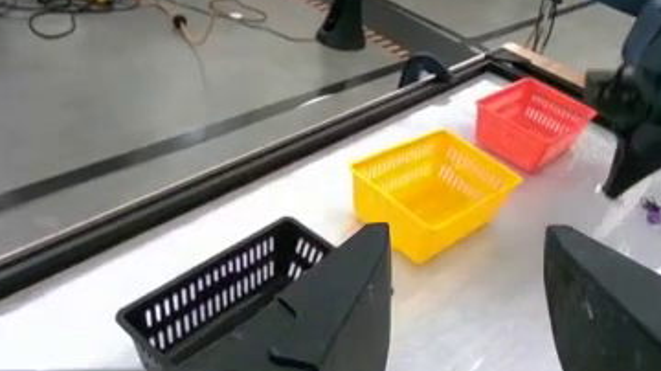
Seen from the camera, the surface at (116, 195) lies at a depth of 73.8 inches.
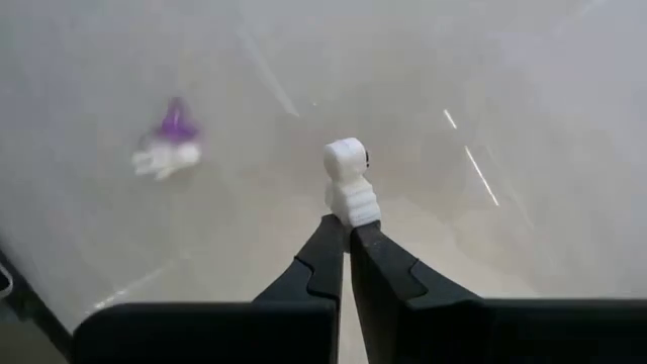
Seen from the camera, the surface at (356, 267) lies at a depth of 3.7 inches.
